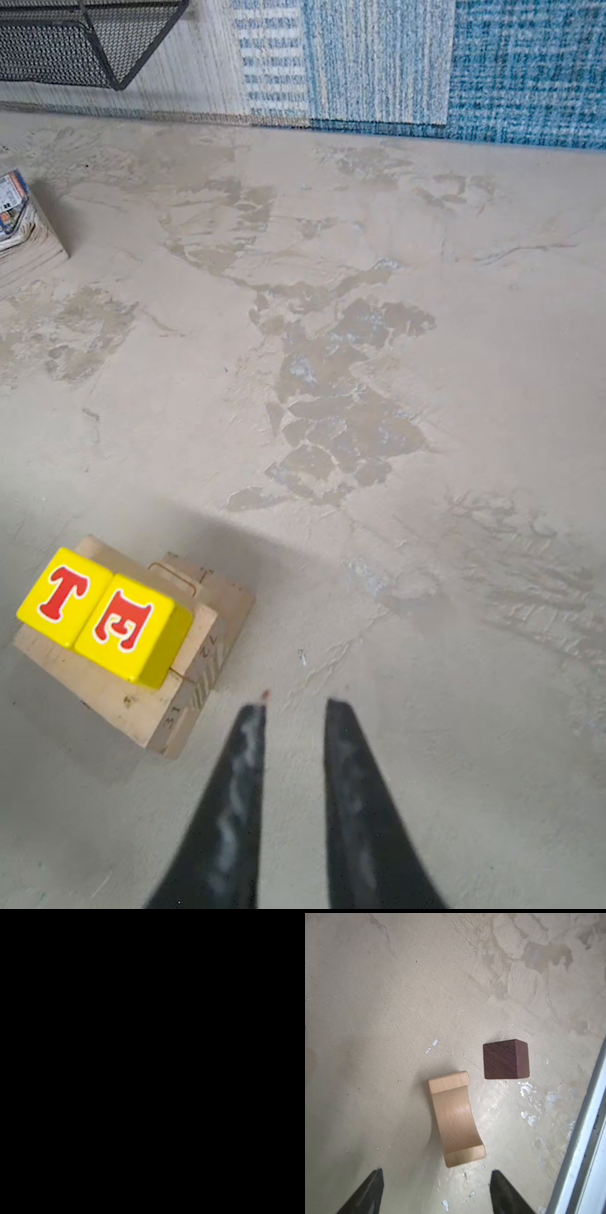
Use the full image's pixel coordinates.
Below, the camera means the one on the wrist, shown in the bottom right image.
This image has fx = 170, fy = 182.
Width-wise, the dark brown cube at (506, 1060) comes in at 38mm.
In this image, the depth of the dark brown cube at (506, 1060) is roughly 142mm.
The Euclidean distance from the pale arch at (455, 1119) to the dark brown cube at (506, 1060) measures 62mm.
